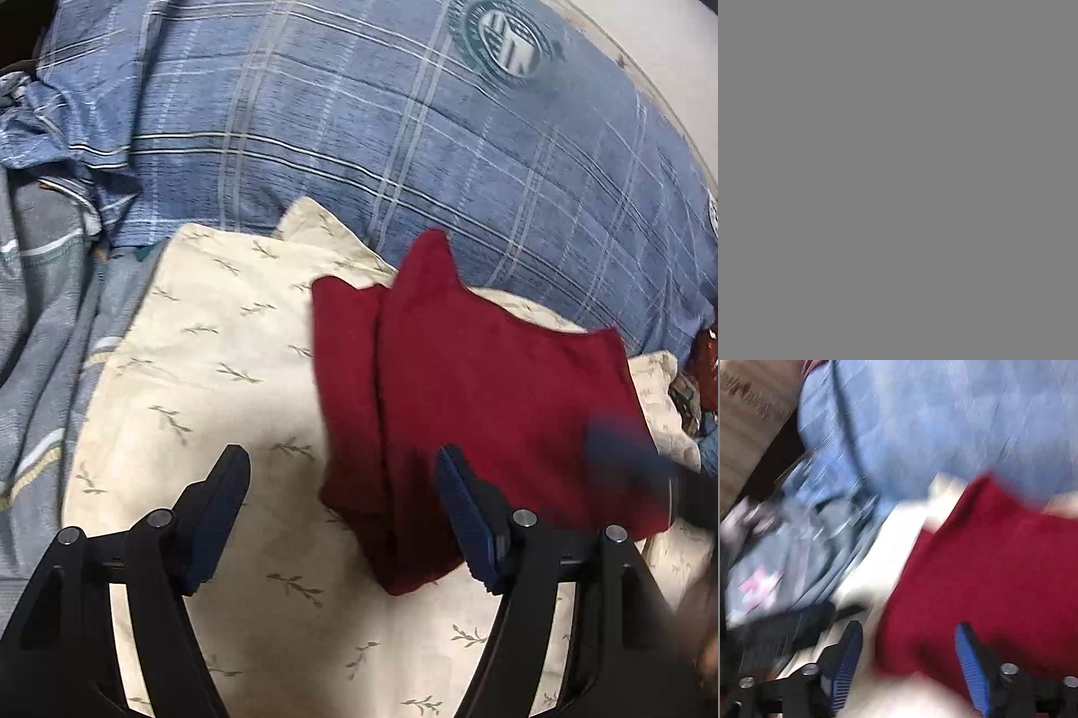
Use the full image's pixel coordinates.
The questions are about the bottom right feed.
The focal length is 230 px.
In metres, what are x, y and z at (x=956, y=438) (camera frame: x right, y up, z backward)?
(0.083, 0.153, -0.306)

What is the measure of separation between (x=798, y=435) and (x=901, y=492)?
341 mm

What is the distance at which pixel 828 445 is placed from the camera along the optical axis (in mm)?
483

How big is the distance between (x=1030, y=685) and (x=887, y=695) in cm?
15.2

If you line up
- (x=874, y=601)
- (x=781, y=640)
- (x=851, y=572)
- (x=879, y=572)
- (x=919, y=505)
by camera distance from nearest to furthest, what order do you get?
1. (x=781, y=640)
2. (x=874, y=601)
3. (x=879, y=572)
4. (x=851, y=572)
5. (x=919, y=505)

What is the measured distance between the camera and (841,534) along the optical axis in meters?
0.437

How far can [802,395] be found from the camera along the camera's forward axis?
47.0 centimetres

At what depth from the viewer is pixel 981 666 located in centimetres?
7.4

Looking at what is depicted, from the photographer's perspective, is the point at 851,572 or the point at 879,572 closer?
the point at 879,572

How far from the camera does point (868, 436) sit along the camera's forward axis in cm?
41.6

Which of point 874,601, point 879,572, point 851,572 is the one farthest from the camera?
point 851,572

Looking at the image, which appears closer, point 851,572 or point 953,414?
point 953,414

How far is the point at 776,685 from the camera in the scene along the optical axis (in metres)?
0.067

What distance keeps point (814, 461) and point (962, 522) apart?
0.430 metres

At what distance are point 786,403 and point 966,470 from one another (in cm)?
48.5

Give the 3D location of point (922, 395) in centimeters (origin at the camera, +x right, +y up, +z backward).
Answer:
(3.6, 23.5, -31.1)

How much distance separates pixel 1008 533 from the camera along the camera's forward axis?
208mm

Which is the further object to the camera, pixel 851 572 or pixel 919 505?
pixel 919 505

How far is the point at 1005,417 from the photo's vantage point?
0.815ft

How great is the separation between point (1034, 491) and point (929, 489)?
17.1 centimetres

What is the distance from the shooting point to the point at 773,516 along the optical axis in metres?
0.421

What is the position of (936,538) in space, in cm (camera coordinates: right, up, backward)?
(3.9, 0.1, -23.4)

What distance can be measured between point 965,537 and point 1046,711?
0.189 metres
